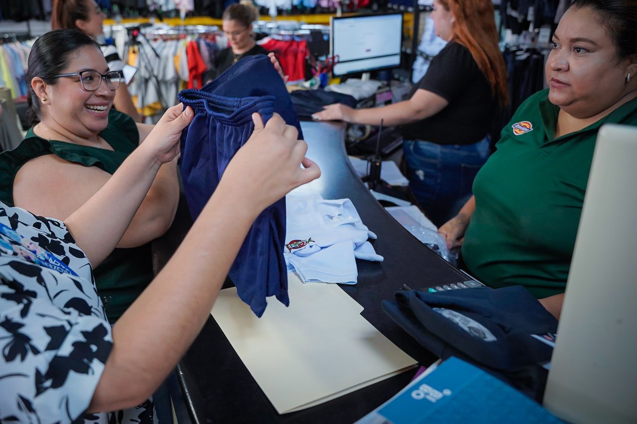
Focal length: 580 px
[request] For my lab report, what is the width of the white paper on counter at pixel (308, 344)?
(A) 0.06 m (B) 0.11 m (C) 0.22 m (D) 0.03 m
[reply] C
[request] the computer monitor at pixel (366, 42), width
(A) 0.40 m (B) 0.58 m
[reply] A
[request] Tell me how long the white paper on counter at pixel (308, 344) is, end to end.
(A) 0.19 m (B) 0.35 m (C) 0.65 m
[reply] B
